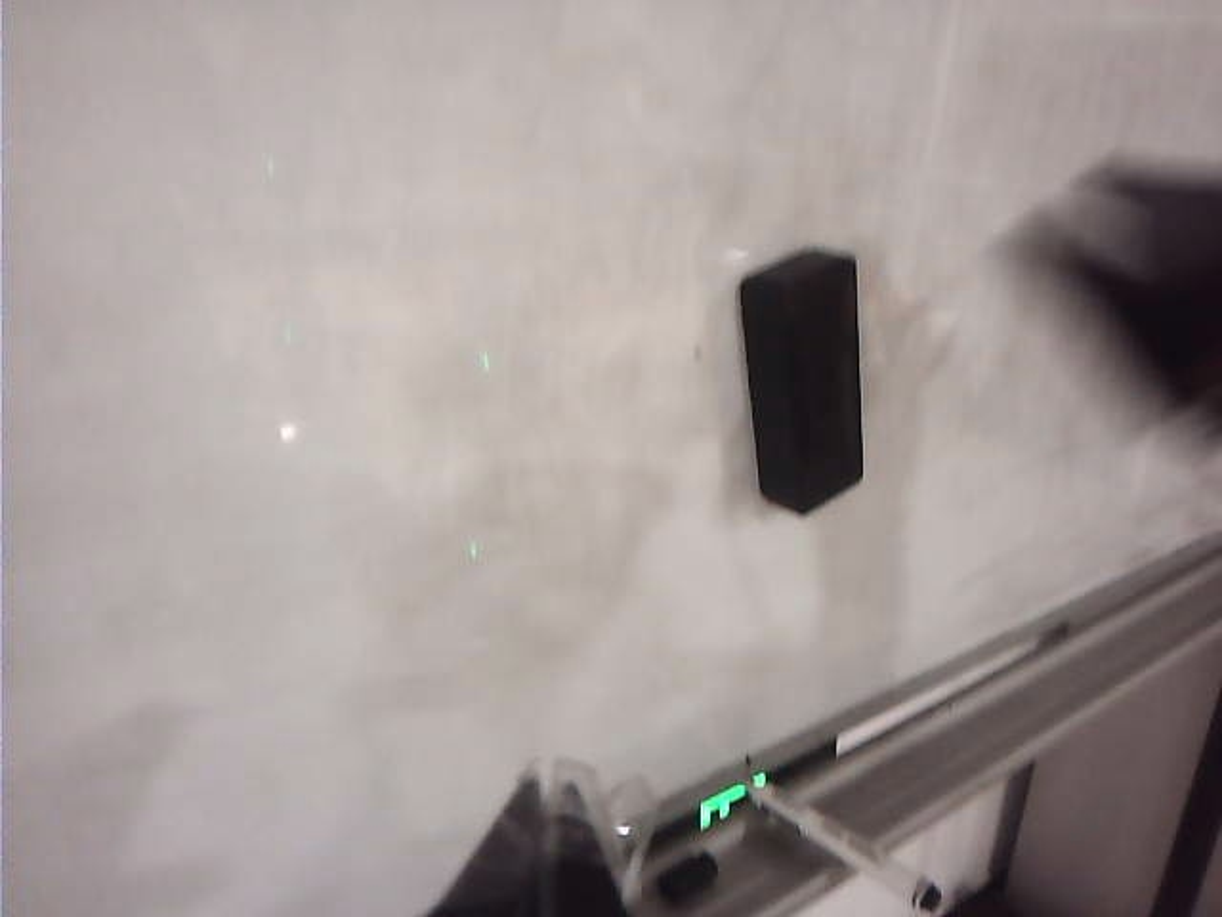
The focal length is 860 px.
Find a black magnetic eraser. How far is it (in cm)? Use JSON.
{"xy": [802, 381], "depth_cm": 41.2}
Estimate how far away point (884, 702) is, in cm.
61.4
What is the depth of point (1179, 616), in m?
0.785
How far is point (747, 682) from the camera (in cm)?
51.5
